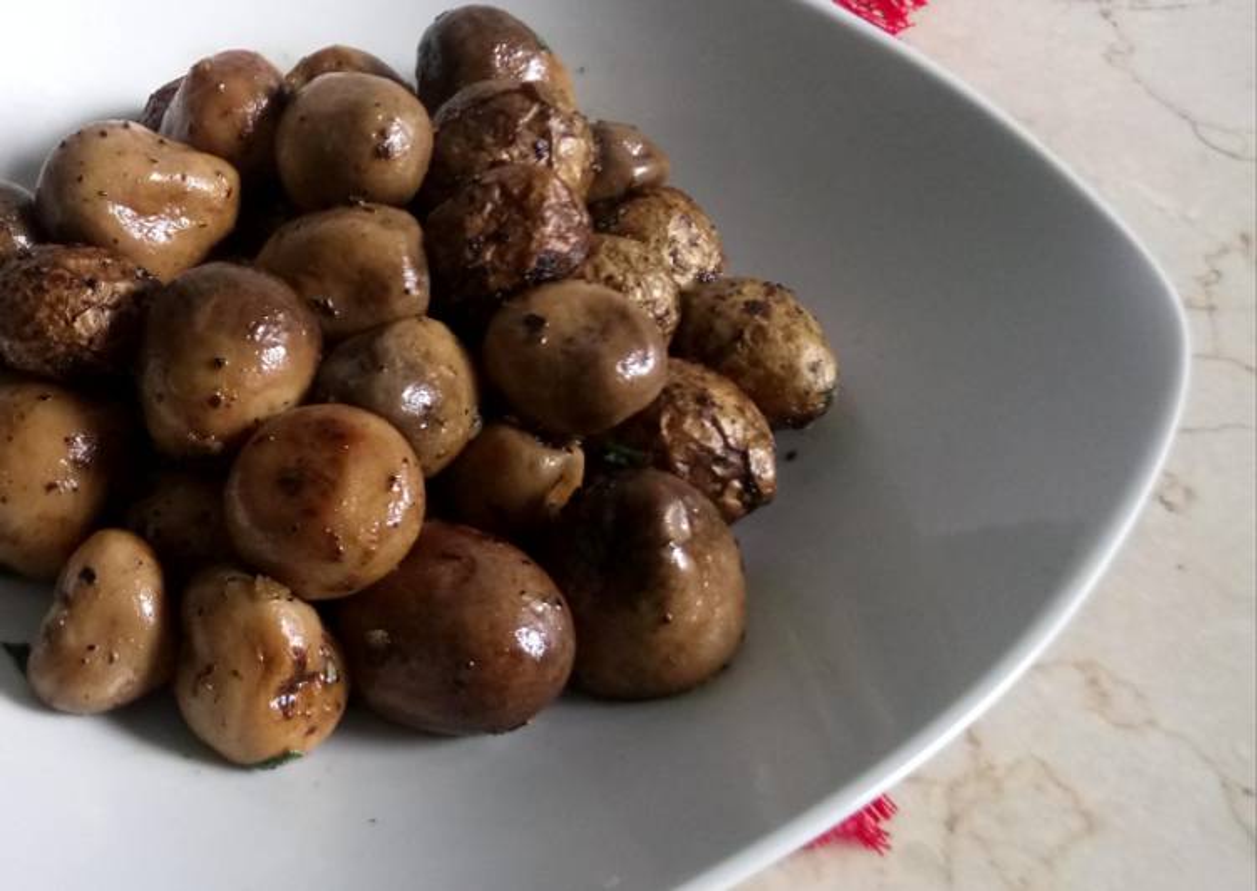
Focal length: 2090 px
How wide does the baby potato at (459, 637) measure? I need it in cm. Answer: About 3.0 cm
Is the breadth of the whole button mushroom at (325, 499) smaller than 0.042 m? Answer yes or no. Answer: Yes
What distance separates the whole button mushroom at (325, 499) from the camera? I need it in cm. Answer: About 29.3 cm
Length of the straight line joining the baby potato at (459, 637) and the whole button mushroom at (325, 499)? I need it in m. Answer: About 0.027 m
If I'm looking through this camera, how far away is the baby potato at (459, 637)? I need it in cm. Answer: About 29.6 cm
